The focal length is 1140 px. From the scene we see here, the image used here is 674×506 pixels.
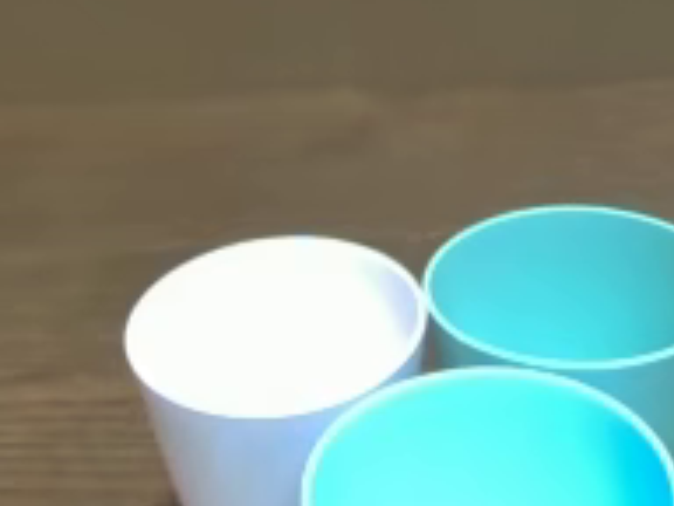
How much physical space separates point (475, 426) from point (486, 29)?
0.373 metres

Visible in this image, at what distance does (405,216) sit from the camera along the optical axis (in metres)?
0.495

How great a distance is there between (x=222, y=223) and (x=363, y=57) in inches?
6.07

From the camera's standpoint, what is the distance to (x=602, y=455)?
25.1cm

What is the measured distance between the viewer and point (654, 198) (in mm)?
493

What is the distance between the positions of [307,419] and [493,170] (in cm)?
29.6

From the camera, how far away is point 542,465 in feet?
0.866

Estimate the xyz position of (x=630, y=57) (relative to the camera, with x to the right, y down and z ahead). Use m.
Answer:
(0.155, -0.103, 0.600)

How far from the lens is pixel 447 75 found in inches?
24.14

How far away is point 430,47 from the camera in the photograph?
0.605m

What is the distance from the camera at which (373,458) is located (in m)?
0.255

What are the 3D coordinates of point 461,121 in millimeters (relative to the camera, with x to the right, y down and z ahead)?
(63, -67, 577)

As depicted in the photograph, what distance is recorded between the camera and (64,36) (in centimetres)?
62.0

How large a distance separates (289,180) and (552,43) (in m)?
0.169

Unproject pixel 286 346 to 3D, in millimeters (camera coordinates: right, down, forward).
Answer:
(-14, 25, 311)

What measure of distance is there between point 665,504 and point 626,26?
413mm

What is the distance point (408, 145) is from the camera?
0.557m

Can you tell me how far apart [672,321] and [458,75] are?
0.325 meters
